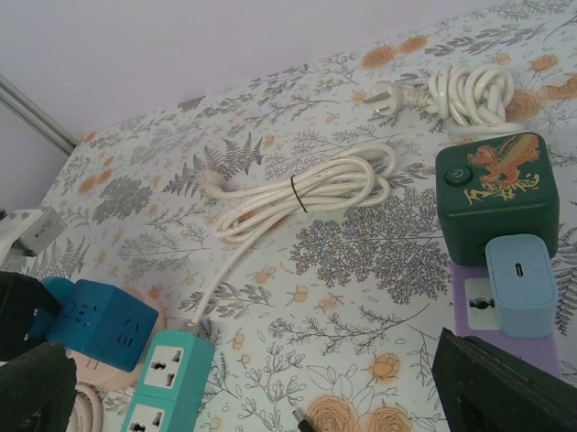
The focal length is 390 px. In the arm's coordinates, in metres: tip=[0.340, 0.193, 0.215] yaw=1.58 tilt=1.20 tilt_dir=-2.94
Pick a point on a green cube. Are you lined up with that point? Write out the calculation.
Green cube: pixel (496, 189)
Where the gripper would land if lowered straight down: below the picture
Gap right in the picture ≈ 0.087 m
Gap up in the picture ≈ 0.115 m
Picture right, in the arm's axes = (cos(yaw), sin(yaw)) = (cos(1.58), sin(1.58)) = (-0.009, 1.000)
Picture up, in the arm's axes = (-sin(yaw), cos(yaw)) = (-1.000, -0.009)
Move = gap right · picture right + gap up · picture up = 0.087 · (-0.009, 1.000) + 0.115 · (-1.000, -0.009) = (-0.116, 0.086) m
Goal = tip + move = (0.340, 0.193) + (-0.116, 0.086) = (0.224, 0.279) m
Distance to move = √((-0.116)² + 0.086²) = 0.144 m
Lined up (within 0.02 m)? 0.144 ≥ 0.02, so no
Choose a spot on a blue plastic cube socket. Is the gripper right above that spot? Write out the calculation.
Blue plastic cube socket: pixel (523, 284)
Where the gripper would land if lowered straight down: below the picture
Gap right in the picture ≈ 0.082 m
Gap up in the picture ≈ 0.069 m
Picture right, in the arm's axes = (cos(yaw), sin(yaw)) = (cos(1.58), sin(1.58)) = (-0.009, 1.000)
Picture up, in the arm's axes = (-sin(yaw), cos(yaw)) = (-1.000, -0.009)
Move = gap right · picture right + gap up · picture up = 0.082 · (-0.009, 1.000) + 0.069 · (-1.000, -0.009) = (-0.070, 0.081) m
Goal = tip + move = (0.340, 0.193) + (-0.070, 0.081) = (0.270, 0.274) m
Distance to move = √((-0.070)² + 0.081²) = 0.107 m
Lined up (within 0.02 m)? 0.107 ≥ 0.02, so no
